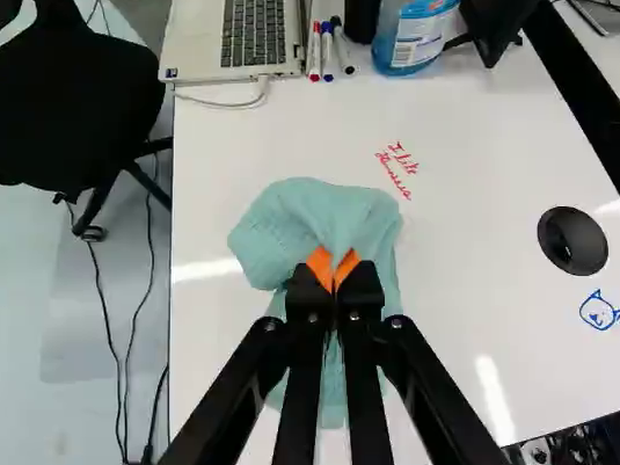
<question>Which is nearer to the camera, would you say: the open laptop or the blue-liquid bottle?</question>
<answer>Looks like the blue-liquid bottle.</answer>
<question>check: width of the small blue cat drawing < 2 centimetres? (Y/N)</question>
<answer>N.</answer>
